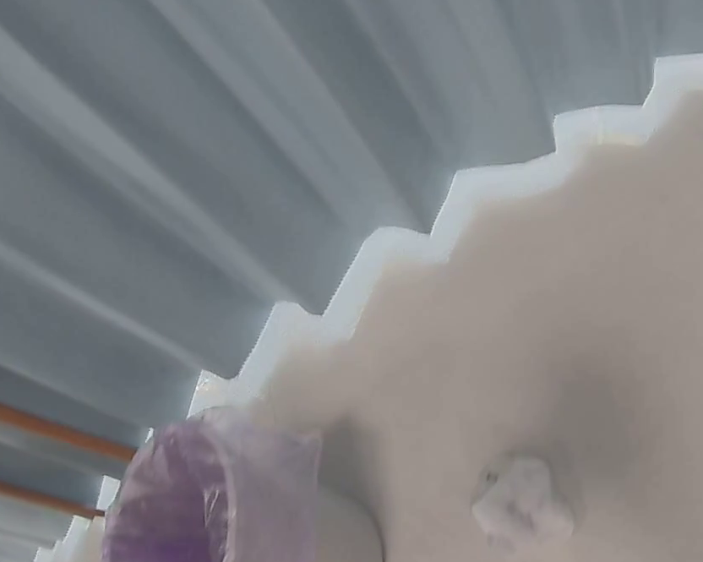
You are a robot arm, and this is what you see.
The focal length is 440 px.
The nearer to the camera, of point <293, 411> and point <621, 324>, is point <621, 324>.
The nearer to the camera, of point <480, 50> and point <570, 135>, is point <480, 50>.
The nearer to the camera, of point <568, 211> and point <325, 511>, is point <325, 511>.
